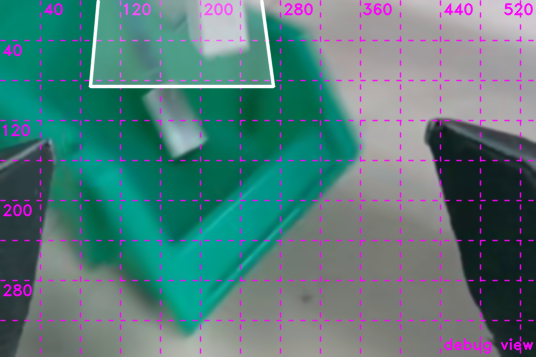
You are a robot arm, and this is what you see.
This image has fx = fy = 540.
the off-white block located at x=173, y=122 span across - 1.9 centimeters
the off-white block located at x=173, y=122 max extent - 3.8 centimeters
